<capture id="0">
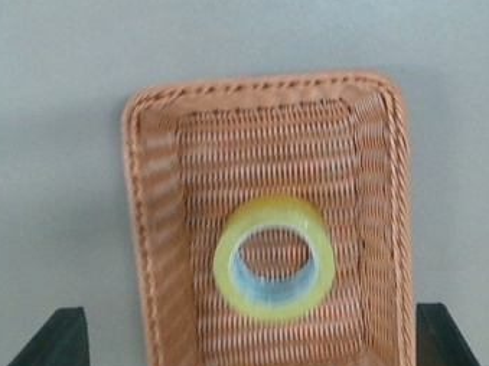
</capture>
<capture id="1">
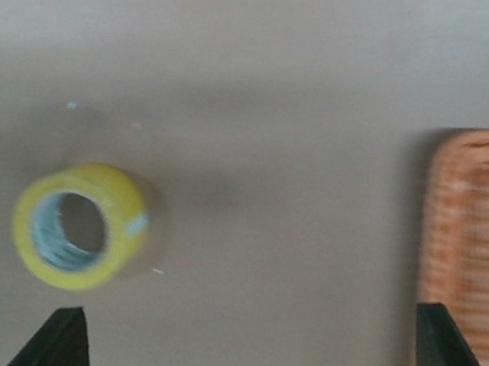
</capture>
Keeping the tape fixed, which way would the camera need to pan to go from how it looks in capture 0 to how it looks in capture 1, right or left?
right
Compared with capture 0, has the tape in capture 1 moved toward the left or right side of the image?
left
